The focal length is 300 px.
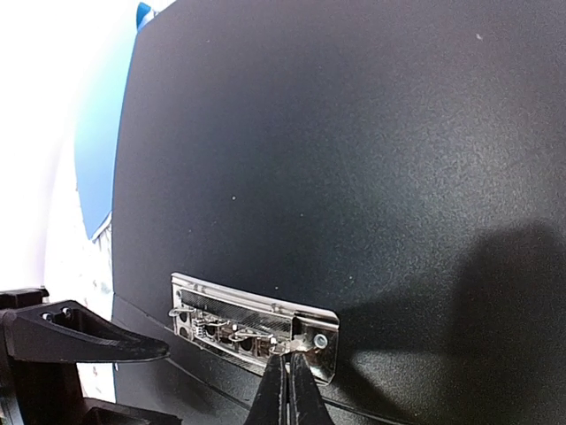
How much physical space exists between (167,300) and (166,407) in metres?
0.077

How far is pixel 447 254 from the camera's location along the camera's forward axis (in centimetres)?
8.1

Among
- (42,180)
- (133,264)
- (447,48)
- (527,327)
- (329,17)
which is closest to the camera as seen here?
(527,327)

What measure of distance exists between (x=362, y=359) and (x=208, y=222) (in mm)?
96

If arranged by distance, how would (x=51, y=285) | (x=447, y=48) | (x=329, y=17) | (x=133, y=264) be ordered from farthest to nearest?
(x=51, y=285)
(x=133, y=264)
(x=329, y=17)
(x=447, y=48)

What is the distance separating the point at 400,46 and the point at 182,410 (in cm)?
21.6

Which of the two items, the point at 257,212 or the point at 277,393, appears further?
the point at 257,212

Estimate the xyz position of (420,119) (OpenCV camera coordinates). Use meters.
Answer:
(0.046, -0.031, 0.092)

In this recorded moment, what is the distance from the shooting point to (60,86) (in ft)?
1.585

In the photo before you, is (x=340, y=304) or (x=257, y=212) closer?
(x=340, y=304)

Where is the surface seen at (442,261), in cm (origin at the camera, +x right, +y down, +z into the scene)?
(4.8, 1.5, 8.2)

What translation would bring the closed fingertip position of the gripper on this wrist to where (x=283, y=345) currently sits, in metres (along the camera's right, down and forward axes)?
(-0.002, 0.000, 0.017)

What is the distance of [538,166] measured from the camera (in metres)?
0.067

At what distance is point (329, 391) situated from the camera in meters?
0.098

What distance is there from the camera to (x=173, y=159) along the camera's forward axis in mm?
170

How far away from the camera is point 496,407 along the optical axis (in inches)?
2.53

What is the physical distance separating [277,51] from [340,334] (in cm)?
12.6

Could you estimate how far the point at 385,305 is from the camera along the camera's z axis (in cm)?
9.1

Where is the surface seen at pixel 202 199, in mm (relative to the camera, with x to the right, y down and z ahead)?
(-43, -6, 152)

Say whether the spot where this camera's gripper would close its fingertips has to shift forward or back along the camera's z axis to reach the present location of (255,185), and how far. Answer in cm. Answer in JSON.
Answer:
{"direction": "forward", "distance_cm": 3.9}

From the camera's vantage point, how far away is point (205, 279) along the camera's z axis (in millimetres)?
143

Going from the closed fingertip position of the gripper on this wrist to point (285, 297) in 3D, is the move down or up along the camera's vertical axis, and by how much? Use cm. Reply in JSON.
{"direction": "up", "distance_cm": 1.9}

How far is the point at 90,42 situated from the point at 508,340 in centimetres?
78.9

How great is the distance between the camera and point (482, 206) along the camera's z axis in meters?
0.077

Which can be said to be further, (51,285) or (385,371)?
(51,285)

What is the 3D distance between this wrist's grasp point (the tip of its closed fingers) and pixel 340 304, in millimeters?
28

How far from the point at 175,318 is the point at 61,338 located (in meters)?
0.064
